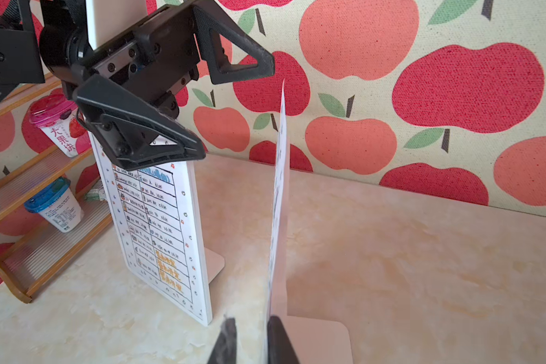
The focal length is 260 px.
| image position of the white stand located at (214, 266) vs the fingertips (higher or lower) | higher |
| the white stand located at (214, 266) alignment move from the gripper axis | 6.8 centimetres to the left and 26.7 centimetres down |
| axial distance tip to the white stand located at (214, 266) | 31.9 centimetres |
